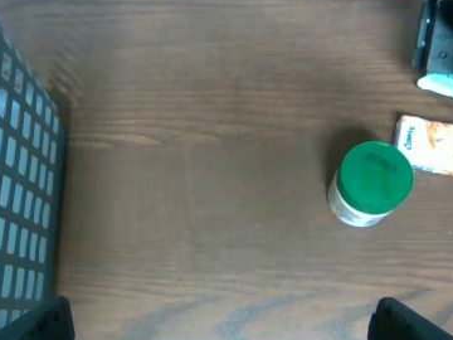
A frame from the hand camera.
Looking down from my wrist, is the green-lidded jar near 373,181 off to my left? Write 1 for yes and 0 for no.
0

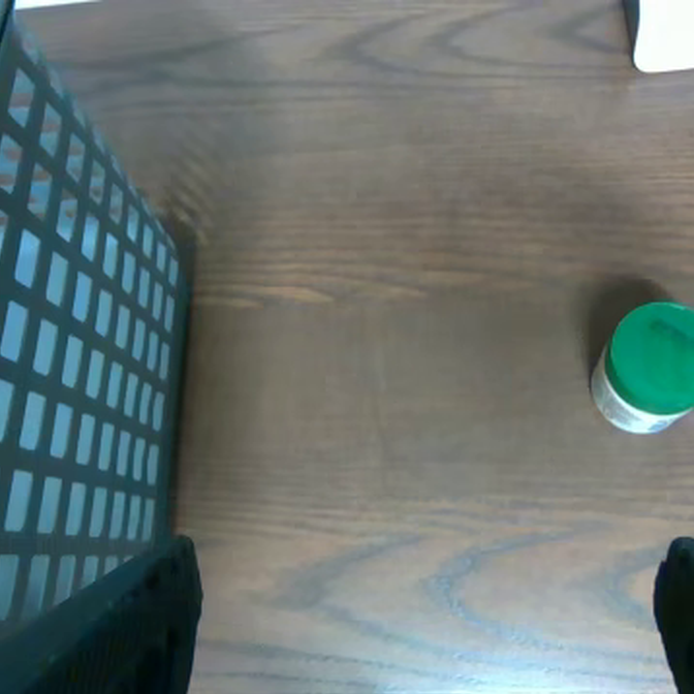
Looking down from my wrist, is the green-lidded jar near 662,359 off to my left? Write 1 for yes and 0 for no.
0

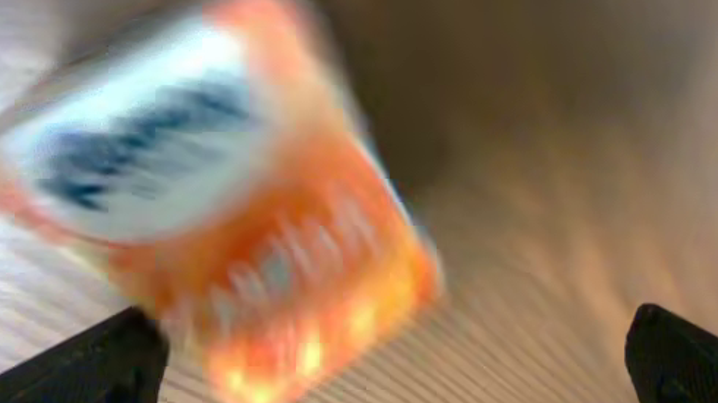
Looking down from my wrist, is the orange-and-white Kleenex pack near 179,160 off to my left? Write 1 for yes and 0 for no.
1

